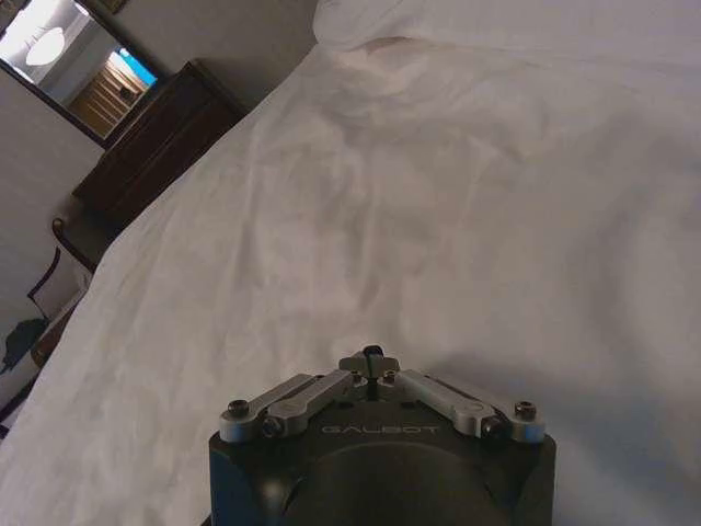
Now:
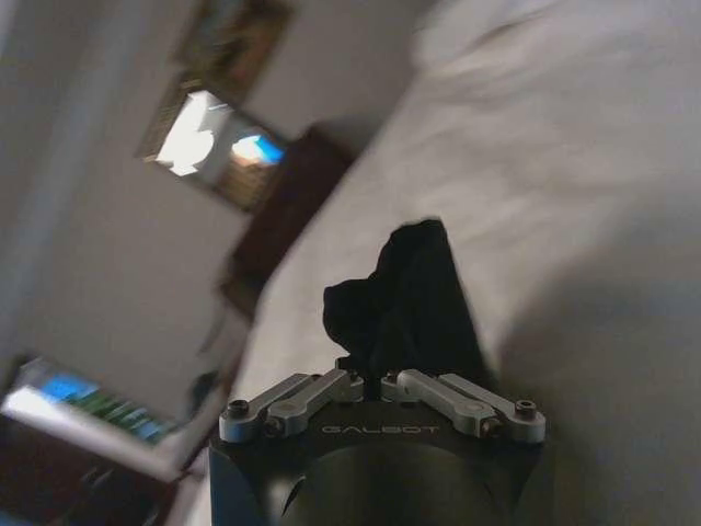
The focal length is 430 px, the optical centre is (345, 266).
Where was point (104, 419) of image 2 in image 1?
out of view
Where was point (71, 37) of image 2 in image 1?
out of view
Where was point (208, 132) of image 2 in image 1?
[58, 30]
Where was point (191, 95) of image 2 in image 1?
out of view
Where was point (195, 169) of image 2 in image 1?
[37, 74]
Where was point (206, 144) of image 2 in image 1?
[56, 45]
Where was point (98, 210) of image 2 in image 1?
out of view
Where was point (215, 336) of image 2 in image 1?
[45, 277]
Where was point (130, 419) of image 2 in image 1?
out of view
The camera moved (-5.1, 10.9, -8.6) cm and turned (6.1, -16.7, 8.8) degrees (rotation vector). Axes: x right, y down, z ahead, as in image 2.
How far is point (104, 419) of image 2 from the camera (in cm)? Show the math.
Same point in image 1: out of view, so can't triangulate
Depth ≈ 495.8 cm
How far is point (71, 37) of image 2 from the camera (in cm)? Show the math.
Same point in image 1: out of view, so can't triangulate
Depth ≈ 281.8 cm
